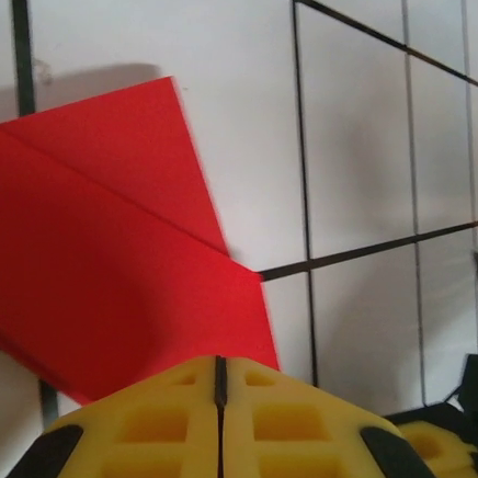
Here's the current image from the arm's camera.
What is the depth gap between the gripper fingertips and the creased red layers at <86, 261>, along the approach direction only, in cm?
I'd say 1.5 cm.

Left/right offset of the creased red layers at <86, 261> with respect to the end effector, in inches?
About 1.2 in left, I think.

